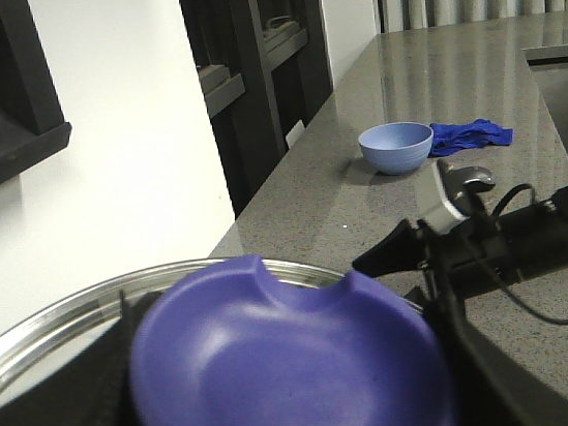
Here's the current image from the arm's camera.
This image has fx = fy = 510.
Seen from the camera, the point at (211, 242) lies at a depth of 0.864 m.
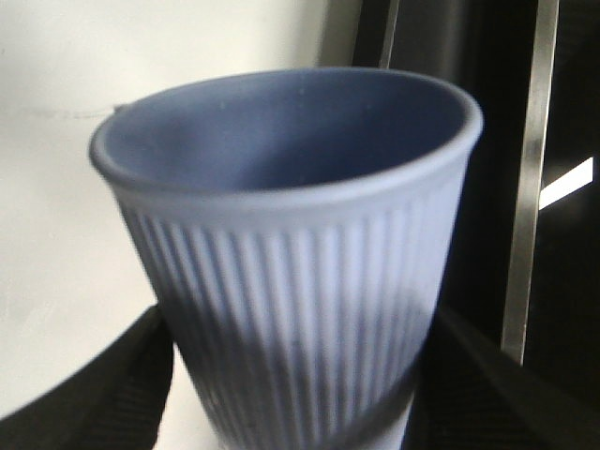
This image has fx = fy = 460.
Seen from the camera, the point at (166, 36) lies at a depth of 0.369 m.
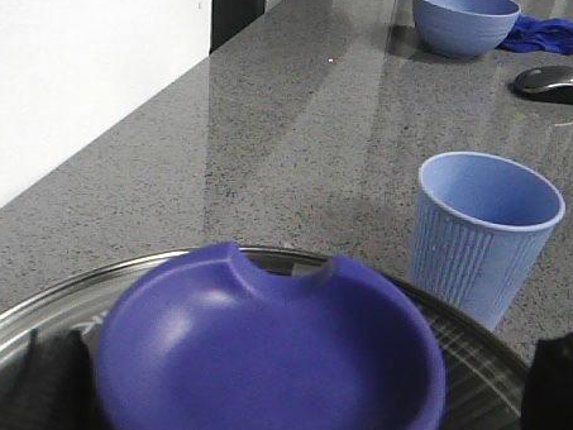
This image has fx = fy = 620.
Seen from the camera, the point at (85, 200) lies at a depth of 0.466 m.
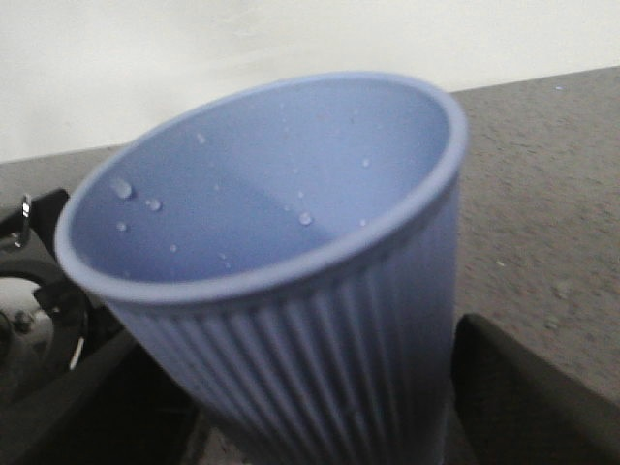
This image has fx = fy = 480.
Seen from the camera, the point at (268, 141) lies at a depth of 0.113 m.
